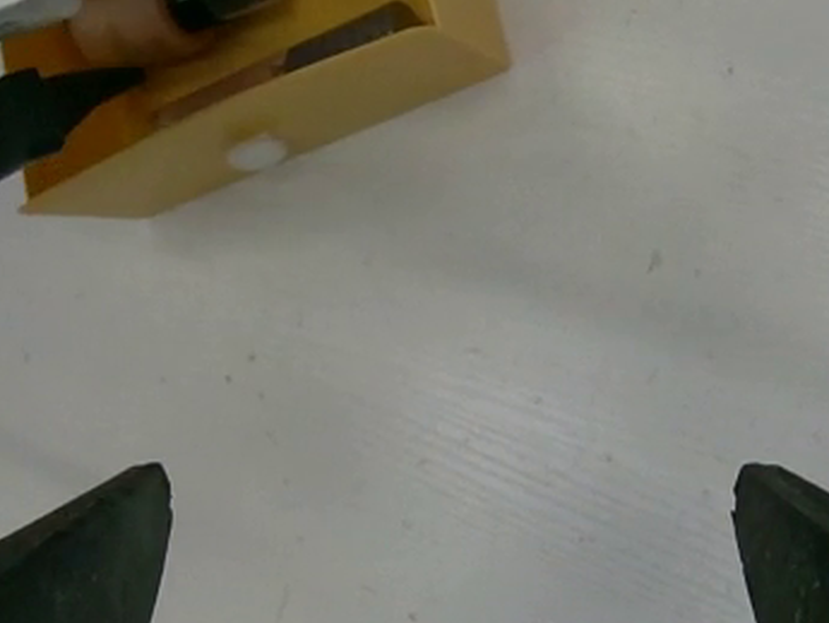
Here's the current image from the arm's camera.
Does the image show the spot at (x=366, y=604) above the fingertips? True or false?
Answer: False.
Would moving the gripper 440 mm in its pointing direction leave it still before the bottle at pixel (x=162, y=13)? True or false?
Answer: False.
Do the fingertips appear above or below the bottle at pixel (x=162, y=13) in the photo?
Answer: Below.
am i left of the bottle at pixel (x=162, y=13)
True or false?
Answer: False.
